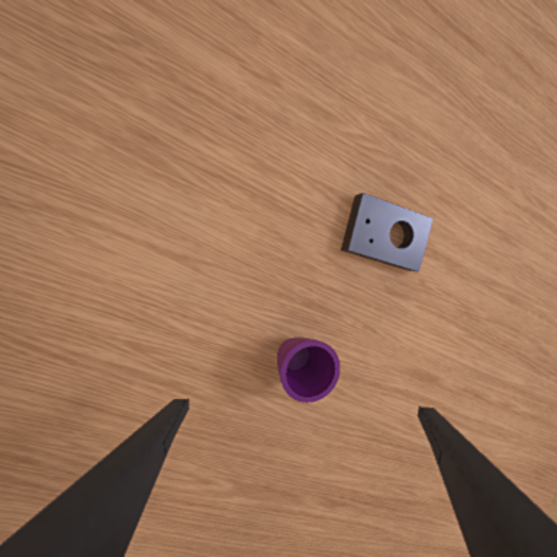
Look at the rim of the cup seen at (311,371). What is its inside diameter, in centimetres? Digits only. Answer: 3.7
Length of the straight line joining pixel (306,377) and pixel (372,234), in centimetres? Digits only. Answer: 12.7
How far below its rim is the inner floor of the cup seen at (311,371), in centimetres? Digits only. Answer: 3.8
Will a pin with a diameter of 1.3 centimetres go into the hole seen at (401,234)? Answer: Yes
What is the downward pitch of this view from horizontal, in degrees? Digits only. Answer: 75
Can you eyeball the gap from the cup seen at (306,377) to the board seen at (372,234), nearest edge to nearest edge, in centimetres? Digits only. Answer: 7.6
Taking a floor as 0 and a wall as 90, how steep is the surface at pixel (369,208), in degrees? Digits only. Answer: 1
